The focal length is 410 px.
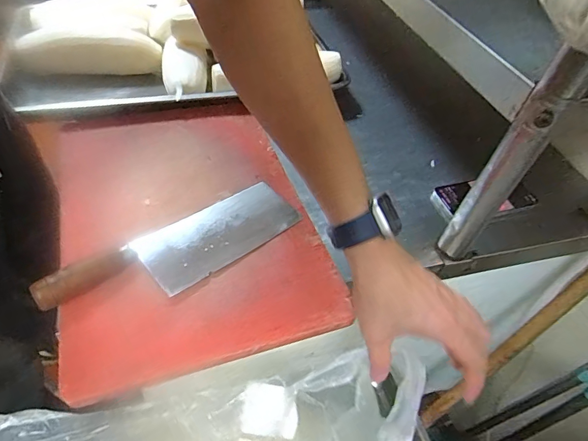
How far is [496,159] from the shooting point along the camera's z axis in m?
0.433

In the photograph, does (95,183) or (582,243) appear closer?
(95,183)

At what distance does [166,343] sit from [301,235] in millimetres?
210

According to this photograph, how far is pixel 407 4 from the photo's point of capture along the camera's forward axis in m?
0.584

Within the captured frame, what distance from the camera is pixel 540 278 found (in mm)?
762

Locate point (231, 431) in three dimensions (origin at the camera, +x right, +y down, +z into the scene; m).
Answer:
(-0.065, 0.218, 0.418)

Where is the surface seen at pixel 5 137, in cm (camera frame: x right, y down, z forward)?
(-35.7, -10.2, 48.8)

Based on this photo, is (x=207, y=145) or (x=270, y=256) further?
(x=207, y=145)

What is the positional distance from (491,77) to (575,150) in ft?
1.322

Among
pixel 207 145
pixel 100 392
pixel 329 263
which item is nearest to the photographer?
pixel 100 392

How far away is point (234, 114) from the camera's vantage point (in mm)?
659

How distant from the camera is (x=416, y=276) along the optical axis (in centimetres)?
34.6

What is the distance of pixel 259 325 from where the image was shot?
0.415 metres

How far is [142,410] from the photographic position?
1.401ft

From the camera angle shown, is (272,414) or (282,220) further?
(282,220)

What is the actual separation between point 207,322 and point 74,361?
127 mm

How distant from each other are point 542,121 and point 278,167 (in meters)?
0.336

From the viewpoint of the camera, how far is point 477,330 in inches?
14.06

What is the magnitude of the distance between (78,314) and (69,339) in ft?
0.086

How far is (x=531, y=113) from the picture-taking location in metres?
0.389

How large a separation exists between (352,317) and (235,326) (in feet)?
0.414

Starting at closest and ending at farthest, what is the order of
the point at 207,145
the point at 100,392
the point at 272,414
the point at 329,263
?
the point at 100,392 → the point at 272,414 → the point at 329,263 → the point at 207,145

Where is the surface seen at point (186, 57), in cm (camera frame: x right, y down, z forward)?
(-18.6, -28.3, 69.7)
